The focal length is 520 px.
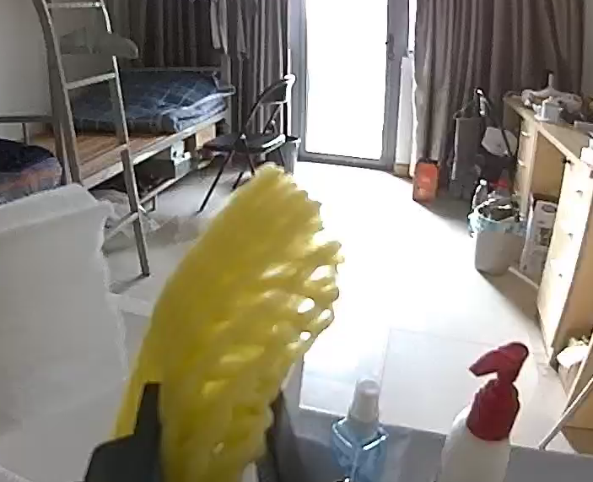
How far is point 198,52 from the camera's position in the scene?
361.1 centimetres

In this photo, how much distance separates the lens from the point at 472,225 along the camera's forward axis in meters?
2.439

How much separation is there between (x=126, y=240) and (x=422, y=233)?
1.579 meters

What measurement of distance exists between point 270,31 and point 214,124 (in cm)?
77.5

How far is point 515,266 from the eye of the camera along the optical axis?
7.863ft

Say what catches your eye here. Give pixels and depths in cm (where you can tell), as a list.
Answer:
- yellow foam net (244,298)
- red-capped spray bottle (484,442): 25.5 cm
- blue bottle (358,434): 33.0 cm

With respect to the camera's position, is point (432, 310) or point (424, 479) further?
point (432, 310)

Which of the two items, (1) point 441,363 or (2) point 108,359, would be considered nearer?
(2) point 108,359

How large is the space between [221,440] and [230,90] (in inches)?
140.68

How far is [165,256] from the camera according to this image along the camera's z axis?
7.819ft

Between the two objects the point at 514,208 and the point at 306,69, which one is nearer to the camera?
the point at 514,208

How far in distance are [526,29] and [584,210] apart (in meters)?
2.118

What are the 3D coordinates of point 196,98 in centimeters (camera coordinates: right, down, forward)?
(-61.6, -91.8, 319.0)

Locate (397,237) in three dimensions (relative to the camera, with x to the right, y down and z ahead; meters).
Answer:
(0.541, -0.020, 2.730)

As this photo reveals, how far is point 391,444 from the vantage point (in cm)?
43.7

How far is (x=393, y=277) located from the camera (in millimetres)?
2333

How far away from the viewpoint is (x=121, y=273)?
2204mm

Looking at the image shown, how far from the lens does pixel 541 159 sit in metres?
2.274
